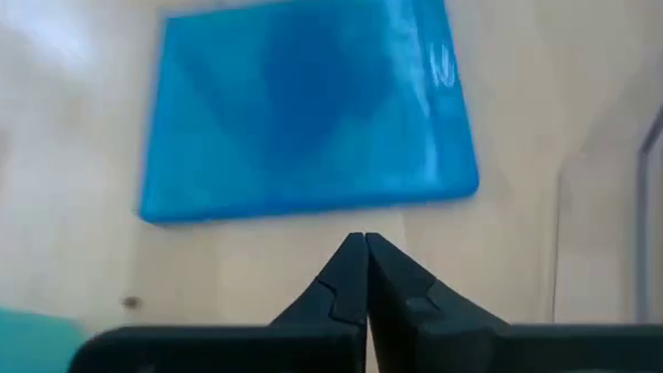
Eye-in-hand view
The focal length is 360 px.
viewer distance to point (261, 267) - 17 centimetres
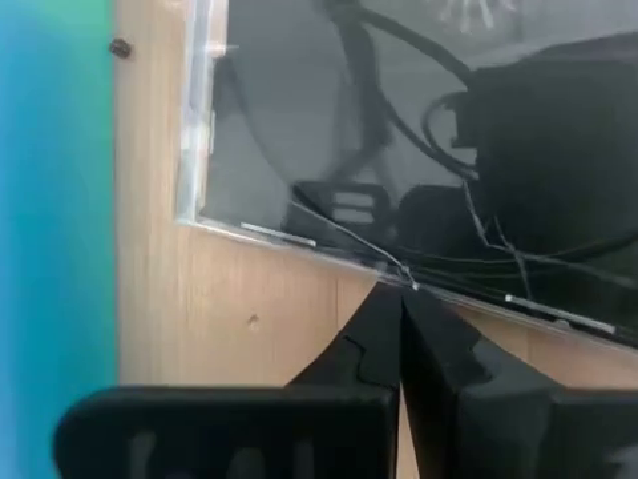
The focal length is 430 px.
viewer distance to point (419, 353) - 8 centimetres
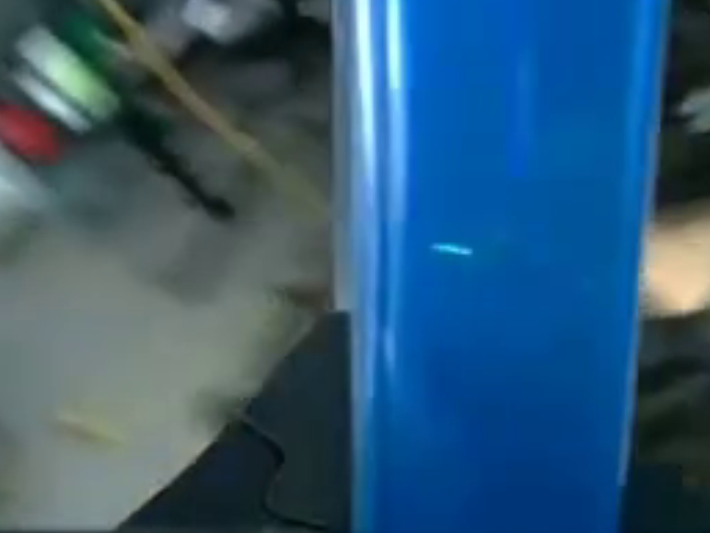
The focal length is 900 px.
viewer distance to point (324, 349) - 9 centimetres
